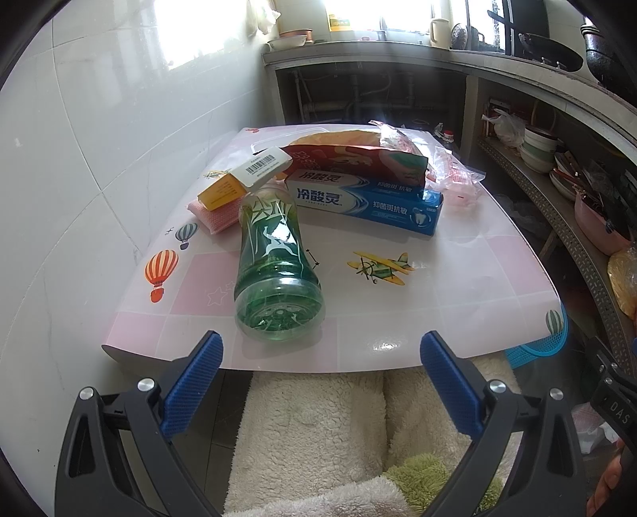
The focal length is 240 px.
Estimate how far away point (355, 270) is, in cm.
26.4
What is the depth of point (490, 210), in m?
0.271
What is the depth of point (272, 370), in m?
0.199
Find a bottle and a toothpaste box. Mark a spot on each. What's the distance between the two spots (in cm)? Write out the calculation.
Bottle: at (279, 304), depth ~ 18.1 cm
Toothpaste box: at (408, 207), depth ~ 27.2 cm
Difference in the image plane ~ 16.8 cm
Depth difference = 27.2 - 18.1 = 9.1 cm
Total distance = sqrt(difference in the image plane**2 + depth difference**2) = sqrt(16.8**2 + 9.1**2) = 19.1 cm
